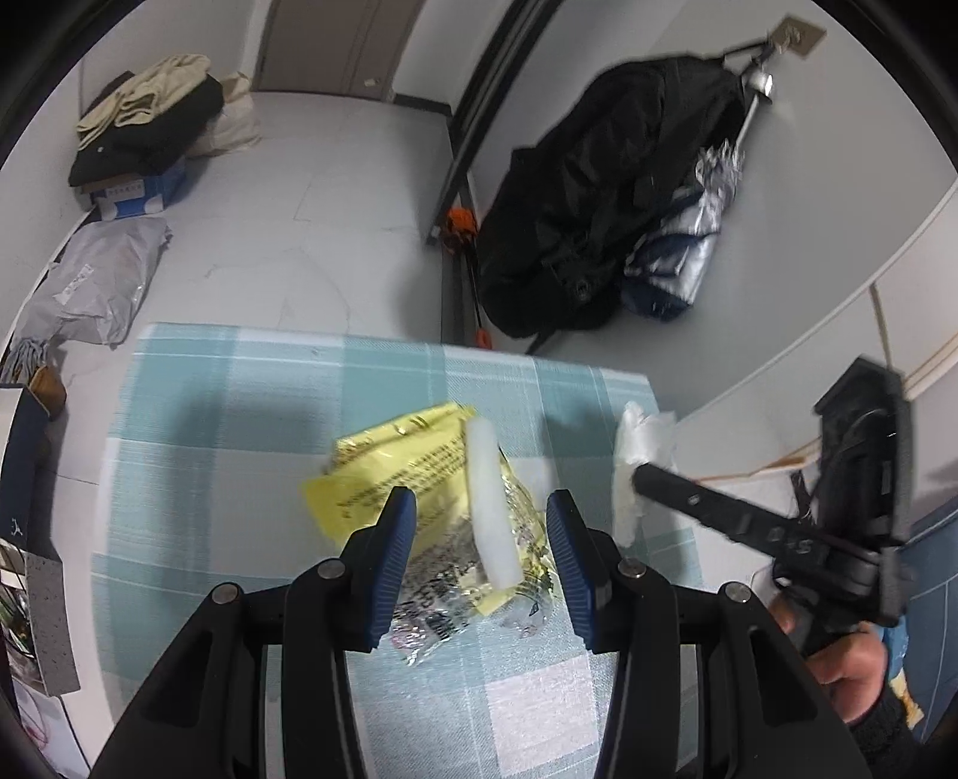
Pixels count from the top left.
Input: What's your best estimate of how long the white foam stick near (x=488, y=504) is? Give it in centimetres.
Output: 9.7 centimetres
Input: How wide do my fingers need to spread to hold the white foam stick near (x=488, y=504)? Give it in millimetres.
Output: 20 millimetres
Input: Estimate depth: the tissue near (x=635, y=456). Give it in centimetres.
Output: 19.3 centimetres
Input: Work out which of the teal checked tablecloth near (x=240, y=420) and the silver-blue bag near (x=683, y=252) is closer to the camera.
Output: the teal checked tablecloth
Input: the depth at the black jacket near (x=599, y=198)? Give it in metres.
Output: 0.318 metres
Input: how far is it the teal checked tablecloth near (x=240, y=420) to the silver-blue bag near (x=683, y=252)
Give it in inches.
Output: 15.4 inches
